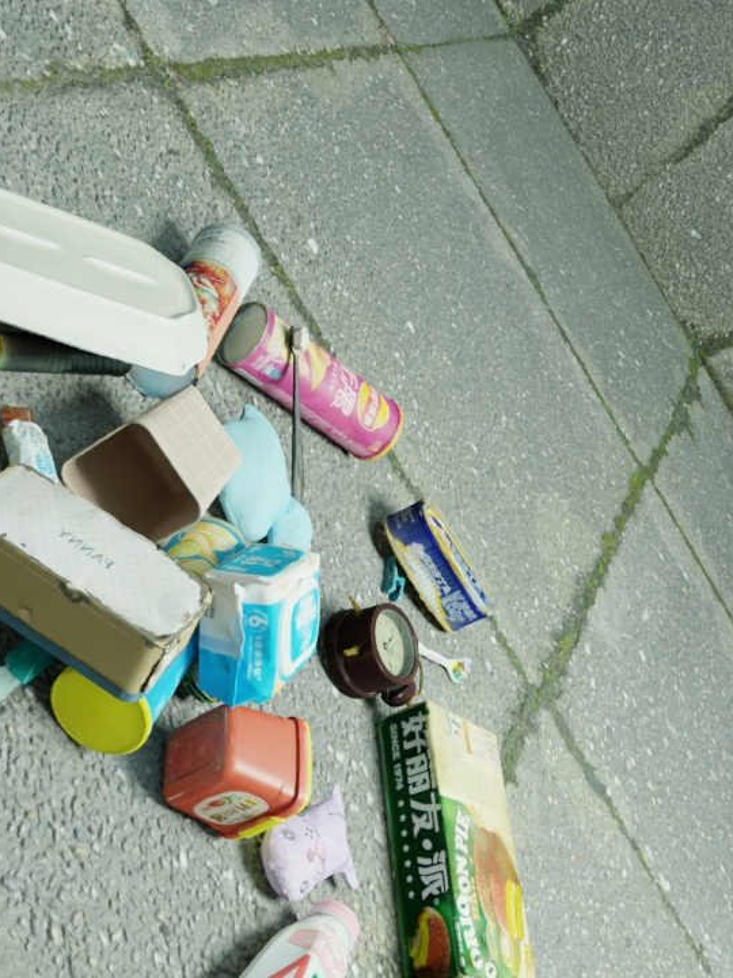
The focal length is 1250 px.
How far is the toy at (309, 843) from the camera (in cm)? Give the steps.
Edge pixels: (331, 784), (354, 888)
True size across the line of sight ≈ 8.1 cm
Size in pixels = sqrt((354 - 331)^2 + (888 - 784)^2) = 107 px
Distance from the camera = focal length * true size / size in pixels = 1250 * 8.1 / 107 = 94.6 cm
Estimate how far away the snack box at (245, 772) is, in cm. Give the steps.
Edge pixels: (162, 773), (311, 772)
True size across the line of sight ≈ 10.6 cm
Size in pixels = sqrt((311 - 162)^2 + (773 - 772)^2) = 149 px
Distance from the camera = focal length * true size / size in pixels = 1250 * 10.6 / 149 = 88.9 cm
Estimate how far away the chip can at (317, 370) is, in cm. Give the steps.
Edge pixels: (229, 325), (396, 440)
True size across the line of sight ≈ 20.1 cm
Size in pixels = sqrt((396 - 229)^2 + (440 - 325)^2) = 203 px
Distance from the camera = focal length * true size / size in pixels = 1250 * 20.1 / 203 = 123.8 cm
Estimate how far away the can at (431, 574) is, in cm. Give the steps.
Edge pixels: (400, 509), (471, 624)
True size across the line of sight ≈ 13.9 cm
Size in pixels = sqrt((471 - 400)^2 + (624 - 509)^2) = 135 px
Distance from the camera = focal length * true size / size in pixels = 1250 * 13.9 / 135 = 128.7 cm
